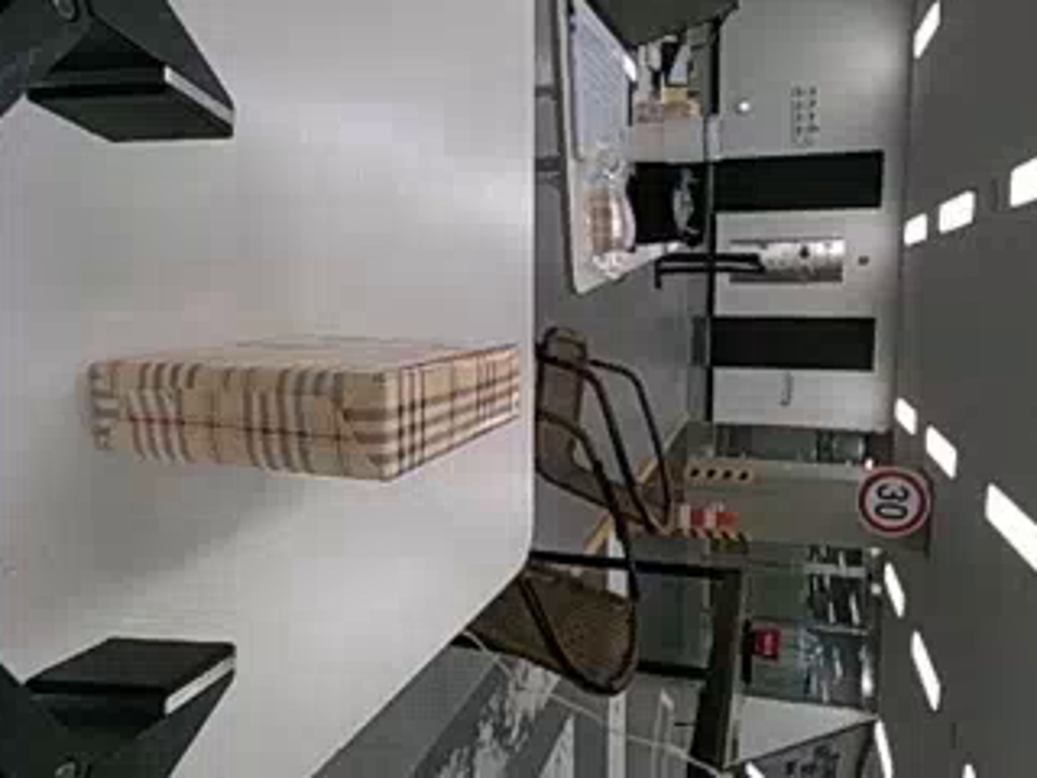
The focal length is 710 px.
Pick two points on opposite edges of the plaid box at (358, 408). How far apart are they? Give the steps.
Real size ≈ 14.0 cm
Endpoints: (95, 408), (516, 408)
Size in the image = 516 - 95 = 421 px
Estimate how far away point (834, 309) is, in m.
9.899
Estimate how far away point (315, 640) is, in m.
0.343
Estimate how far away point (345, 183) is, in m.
0.338
